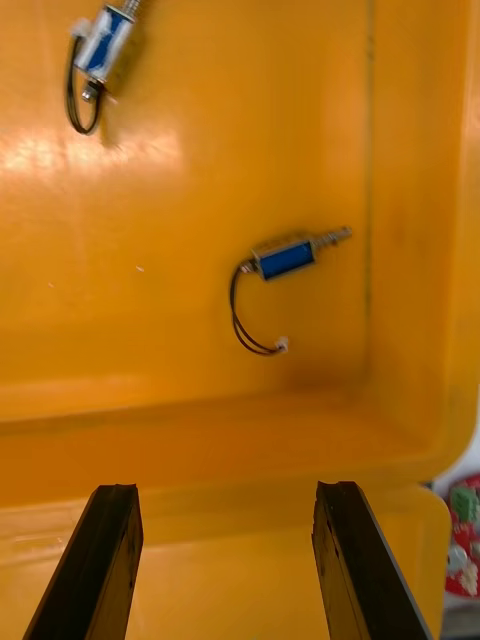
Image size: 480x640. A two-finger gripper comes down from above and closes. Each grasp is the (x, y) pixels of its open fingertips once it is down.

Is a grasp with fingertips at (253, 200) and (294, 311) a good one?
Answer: Yes

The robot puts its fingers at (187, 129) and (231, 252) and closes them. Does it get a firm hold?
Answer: No

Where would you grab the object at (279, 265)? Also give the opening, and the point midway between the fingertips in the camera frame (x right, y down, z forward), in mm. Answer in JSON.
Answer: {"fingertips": [[273, 221], [289, 291]], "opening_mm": 38, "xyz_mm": [27, -28, 206]}

